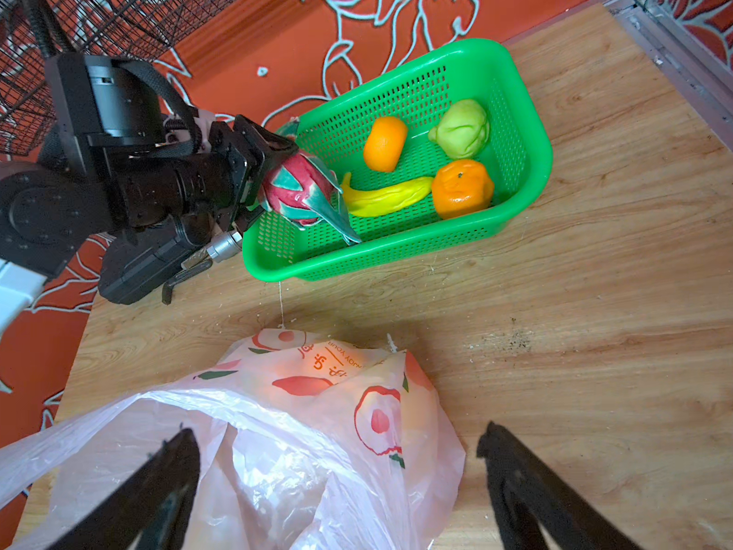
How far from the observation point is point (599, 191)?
371 millimetres

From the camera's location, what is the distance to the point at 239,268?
572 millimetres

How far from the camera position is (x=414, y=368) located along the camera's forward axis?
0.302 meters

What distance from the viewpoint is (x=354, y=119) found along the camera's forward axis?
479 millimetres

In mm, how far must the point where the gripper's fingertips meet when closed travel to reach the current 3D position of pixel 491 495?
48

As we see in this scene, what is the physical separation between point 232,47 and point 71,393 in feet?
2.451

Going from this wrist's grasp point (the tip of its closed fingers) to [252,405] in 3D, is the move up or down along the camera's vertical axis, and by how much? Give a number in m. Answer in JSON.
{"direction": "down", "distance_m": 0.039}

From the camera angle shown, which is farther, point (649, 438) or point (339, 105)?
point (339, 105)

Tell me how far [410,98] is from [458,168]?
0.497 feet

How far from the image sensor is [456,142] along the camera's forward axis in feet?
1.371

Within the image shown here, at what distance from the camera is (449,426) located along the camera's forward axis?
0.326 metres

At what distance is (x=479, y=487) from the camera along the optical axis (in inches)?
12.04

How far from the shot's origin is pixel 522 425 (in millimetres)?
313

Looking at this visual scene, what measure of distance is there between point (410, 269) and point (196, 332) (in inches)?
16.11

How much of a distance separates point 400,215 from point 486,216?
175 mm

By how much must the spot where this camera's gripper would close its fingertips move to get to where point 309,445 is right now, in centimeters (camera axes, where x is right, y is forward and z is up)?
(-3.4, 11.5, -6.0)

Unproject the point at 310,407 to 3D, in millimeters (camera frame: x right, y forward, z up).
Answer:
(-43, 230, -92)

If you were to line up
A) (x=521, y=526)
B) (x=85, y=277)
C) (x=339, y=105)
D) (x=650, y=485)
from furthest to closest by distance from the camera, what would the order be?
(x=85, y=277) > (x=339, y=105) > (x=650, y=485) > (x=521, y=526)

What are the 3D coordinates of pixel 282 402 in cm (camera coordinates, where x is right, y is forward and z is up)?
(-6.4, 22.9, -8.9)

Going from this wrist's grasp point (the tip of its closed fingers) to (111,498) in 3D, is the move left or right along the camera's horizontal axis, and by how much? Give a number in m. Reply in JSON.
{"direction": "left", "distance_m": 0.050}

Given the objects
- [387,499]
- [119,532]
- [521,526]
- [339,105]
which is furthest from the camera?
[339,105]

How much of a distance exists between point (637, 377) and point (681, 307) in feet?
0.242

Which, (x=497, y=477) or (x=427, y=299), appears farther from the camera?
(x=427, y=299)

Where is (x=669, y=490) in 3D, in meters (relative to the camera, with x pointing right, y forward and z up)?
(0.234, 0.262, -0.156)

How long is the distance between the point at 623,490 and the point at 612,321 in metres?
0.134

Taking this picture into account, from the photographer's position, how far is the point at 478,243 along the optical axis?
0.404 meters

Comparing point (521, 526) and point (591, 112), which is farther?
point (591, 112)
